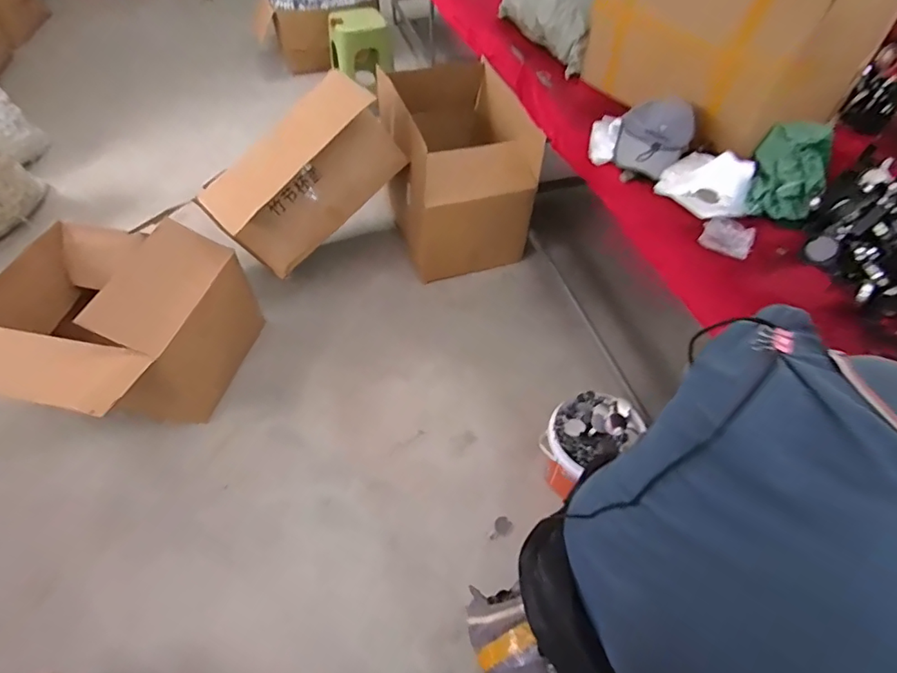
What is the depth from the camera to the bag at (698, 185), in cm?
117.2
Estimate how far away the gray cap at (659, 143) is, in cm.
123.5
